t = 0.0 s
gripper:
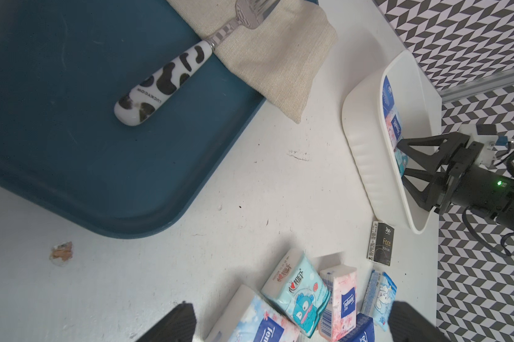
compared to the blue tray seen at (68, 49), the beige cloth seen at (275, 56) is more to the right in this shot.
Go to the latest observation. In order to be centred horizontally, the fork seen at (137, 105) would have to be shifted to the right.
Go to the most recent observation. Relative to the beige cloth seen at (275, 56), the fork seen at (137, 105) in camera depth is closer.
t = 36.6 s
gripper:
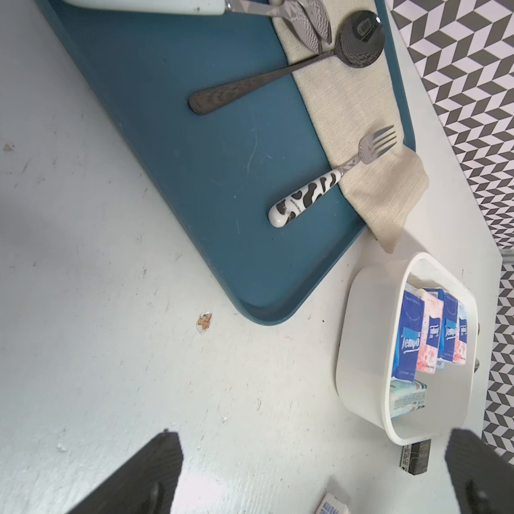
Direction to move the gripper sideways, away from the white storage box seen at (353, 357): left.
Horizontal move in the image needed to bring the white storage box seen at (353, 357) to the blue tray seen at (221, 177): left.
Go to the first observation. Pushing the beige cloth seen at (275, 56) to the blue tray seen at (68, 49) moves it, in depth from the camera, closer
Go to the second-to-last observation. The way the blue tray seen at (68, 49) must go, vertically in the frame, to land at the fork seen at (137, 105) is down.
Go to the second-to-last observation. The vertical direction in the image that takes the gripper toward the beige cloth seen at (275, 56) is up.
